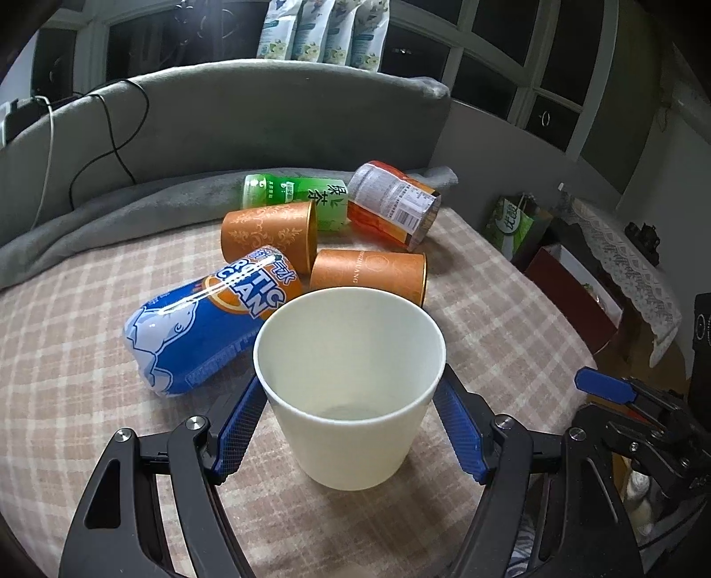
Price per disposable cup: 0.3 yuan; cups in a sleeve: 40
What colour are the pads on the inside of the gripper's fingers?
Blue

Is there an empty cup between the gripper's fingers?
Yes, there is

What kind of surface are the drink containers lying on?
A checked cloth surface

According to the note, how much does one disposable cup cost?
0.3 yuan

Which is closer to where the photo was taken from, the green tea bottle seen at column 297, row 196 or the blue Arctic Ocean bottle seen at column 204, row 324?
The blue Arctic Ocean bottle.

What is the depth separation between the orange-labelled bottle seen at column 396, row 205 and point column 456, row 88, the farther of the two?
0.786 m.

